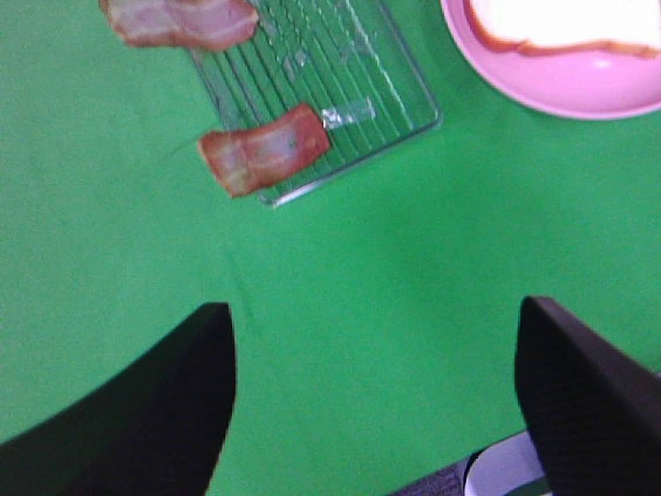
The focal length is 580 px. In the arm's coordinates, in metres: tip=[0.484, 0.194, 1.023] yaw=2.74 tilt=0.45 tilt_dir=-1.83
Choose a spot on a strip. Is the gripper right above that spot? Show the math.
Strip: at (212, 20)
Spot straight below the gripper: (390, 267)
Error right in the image ≈ -0.135 m
Error up in the image ≈ 0.180 m
Image right, in the arm's axes = (cos(yaw), sin(yaw)) = (cos(2.74), sin(2.74)) = (-0.920, 0.391)
Image up, in the arm's axes = (-sin(yaw), cos(yaw)) = (-0.391, -0.920)
Move = error right × image right + error up × image up = -0.135 × (-0.920, 0.391) + 0.180 × (-0.391, -0.920) = (0.054, -0.218) m
Target = tip + move = (0.484, 0.194) + (0.054, -0.218) = (0.538, -0.024) m
Length of the move = √(0.054² + (-0.218)²) = 0.225 m
Lined up (within 0.02 m)? 0.225 ≥ 0.02, so no
